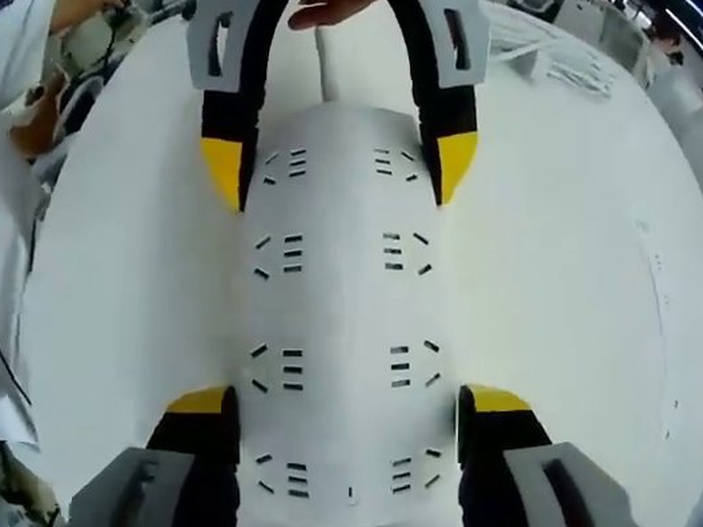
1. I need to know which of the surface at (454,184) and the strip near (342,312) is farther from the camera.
The surface at (454,184)
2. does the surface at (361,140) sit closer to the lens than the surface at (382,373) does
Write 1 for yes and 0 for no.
0
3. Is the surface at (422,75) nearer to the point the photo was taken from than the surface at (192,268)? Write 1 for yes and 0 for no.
1
